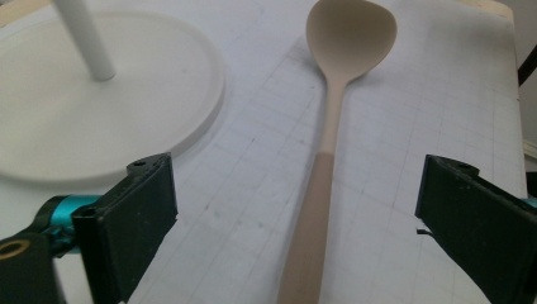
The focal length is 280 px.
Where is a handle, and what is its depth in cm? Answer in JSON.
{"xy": [303, 270], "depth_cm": 15.8}
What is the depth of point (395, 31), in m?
0.261
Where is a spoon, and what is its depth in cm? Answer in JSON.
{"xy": [351, 28], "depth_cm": 27.0}
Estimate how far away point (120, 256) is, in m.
0.066
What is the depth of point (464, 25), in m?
0.391
